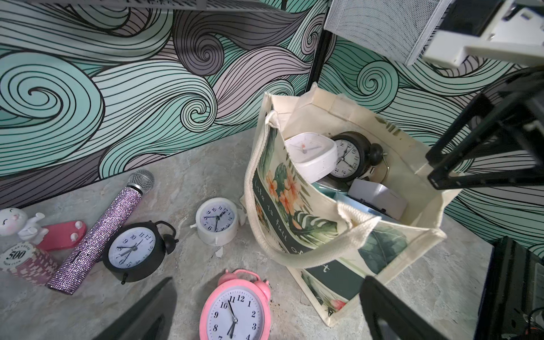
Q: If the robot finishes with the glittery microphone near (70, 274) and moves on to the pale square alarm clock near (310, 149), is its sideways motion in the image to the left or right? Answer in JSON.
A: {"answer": "right"}
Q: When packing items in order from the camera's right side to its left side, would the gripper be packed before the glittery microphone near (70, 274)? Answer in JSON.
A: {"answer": "yes"}
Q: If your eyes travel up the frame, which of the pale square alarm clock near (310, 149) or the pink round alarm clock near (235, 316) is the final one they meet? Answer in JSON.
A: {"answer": "the pale square alarm clock"}
